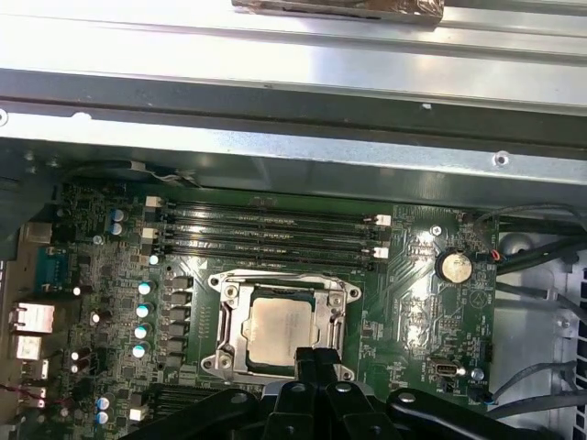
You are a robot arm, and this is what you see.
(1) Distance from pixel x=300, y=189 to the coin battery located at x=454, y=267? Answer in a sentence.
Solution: That's roughly 11.7 cm.
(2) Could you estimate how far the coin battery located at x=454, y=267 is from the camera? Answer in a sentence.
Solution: The camera is 24.4 cm from the coin battery located at x=454, y=267.
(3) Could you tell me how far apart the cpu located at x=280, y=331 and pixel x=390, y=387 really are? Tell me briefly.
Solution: About 8.6 cm apart.
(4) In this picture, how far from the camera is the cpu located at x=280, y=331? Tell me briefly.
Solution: Close to 24.1 cm.
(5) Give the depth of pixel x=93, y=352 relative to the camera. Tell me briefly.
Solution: Close to 24.8 cm.
